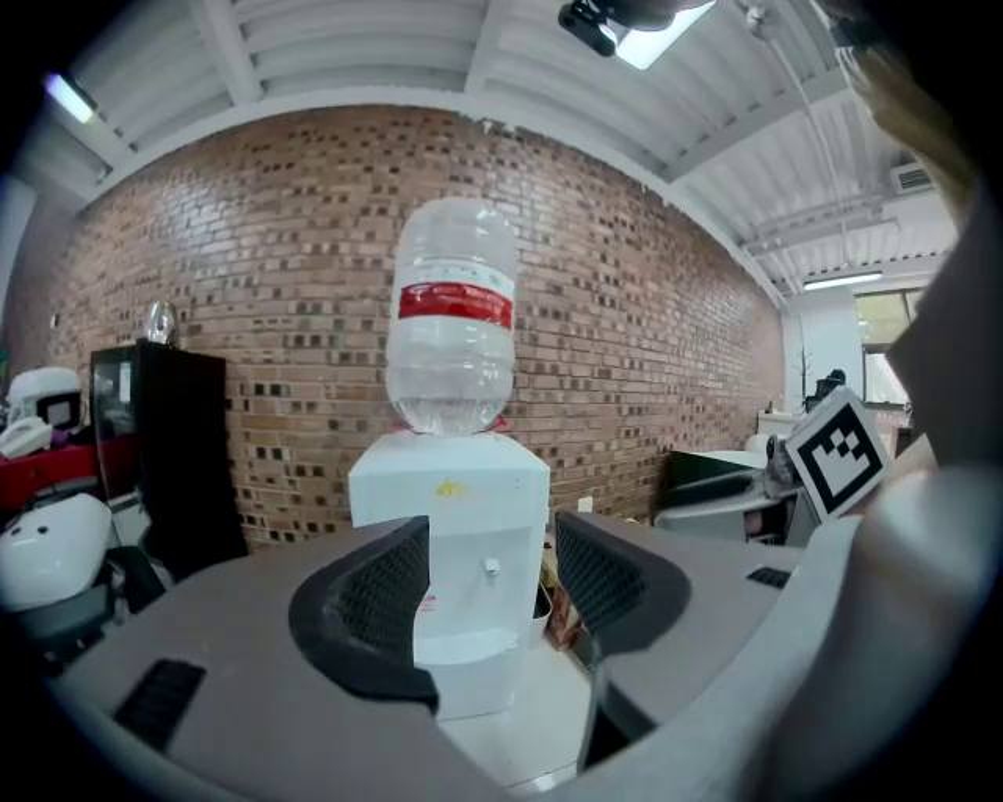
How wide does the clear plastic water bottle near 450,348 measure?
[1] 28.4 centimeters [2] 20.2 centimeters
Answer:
[2] 20.2 centimeters
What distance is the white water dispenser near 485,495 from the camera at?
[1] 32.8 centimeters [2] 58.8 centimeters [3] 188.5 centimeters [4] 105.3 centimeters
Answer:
[1] 32.8 centimeters
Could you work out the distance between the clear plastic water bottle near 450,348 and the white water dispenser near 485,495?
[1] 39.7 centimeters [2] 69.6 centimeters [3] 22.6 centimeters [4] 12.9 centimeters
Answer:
[3] 22.6 centimeters
